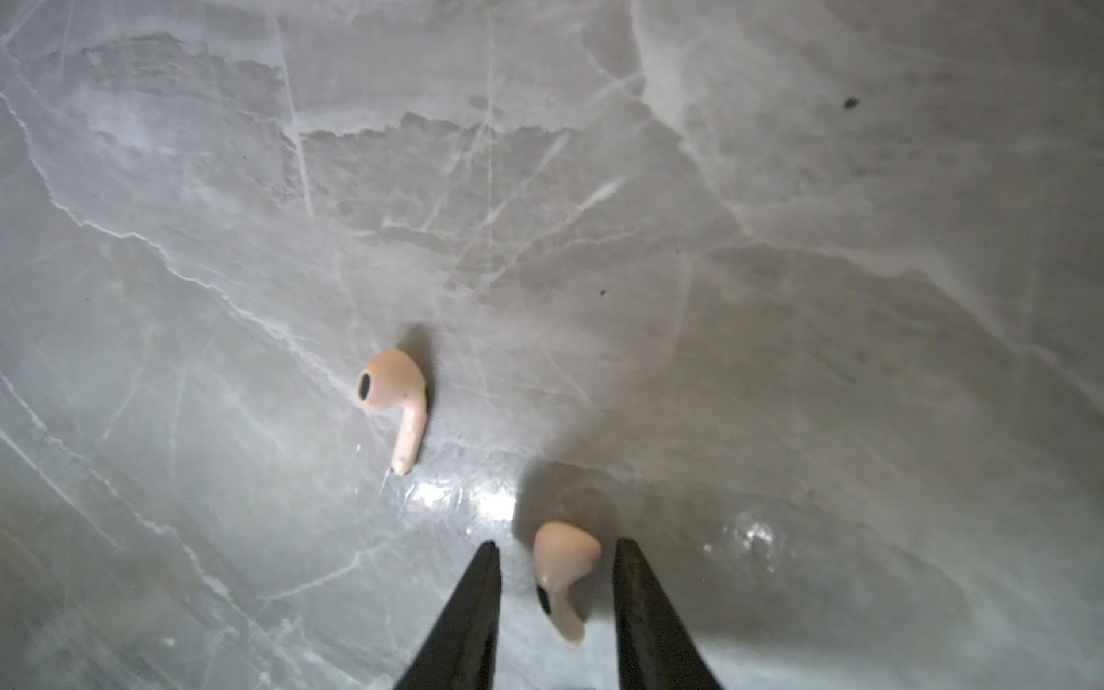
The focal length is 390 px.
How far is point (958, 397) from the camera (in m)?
0.082
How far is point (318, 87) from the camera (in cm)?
10.5
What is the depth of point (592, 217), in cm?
9.4
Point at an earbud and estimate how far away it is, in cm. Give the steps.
Position in the image: (393, 382)
Edges: (376, 356), (419, 447)
Span in pixels = sqrt((419 - 376)^2 + (447 - 356)^2) = 101 px
Physical span: about 2.7 cm
Depth = focal length * physical span / span in pixels = 390 * 2.7 / 101 = 10.4 cm
